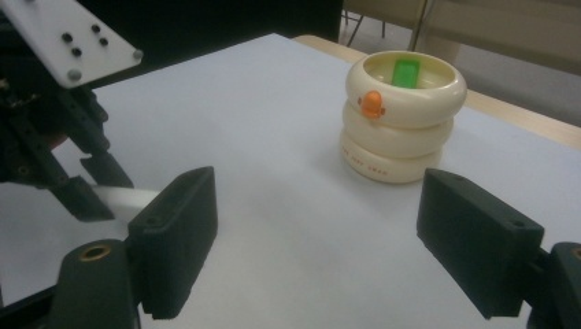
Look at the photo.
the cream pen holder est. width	10 centimetres
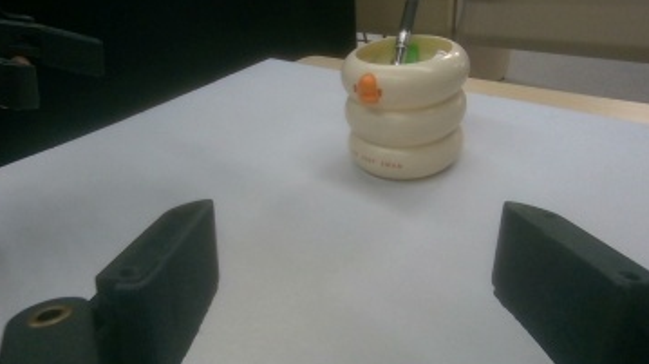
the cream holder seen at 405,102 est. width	10 centimetres
